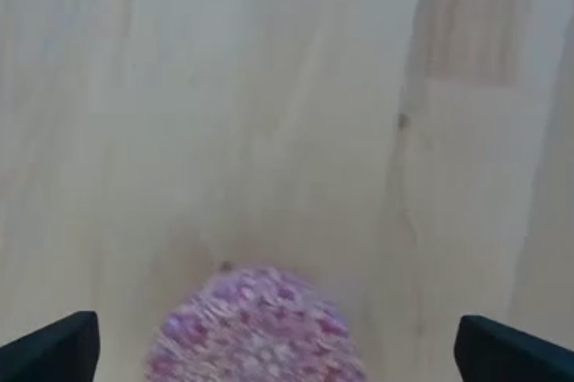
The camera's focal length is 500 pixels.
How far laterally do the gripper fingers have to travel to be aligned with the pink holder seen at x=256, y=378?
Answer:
left by 0.3 cm
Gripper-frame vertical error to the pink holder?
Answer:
down by 2.4 cm
